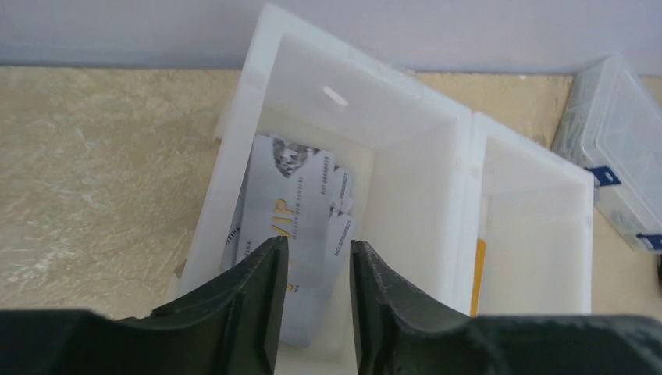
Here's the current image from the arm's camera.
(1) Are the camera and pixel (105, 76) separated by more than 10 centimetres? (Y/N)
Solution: Y
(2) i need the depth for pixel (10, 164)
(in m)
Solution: It's roughly 0.149 metres from the lens.
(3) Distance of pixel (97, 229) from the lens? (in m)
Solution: I'd say 0.161 metres.
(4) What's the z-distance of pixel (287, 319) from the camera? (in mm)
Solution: Depth: 191 millimetres.
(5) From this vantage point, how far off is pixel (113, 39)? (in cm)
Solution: It's about 16.3 centimetres away.
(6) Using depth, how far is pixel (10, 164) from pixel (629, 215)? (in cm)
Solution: Somewhere around 50.4 centimetres.
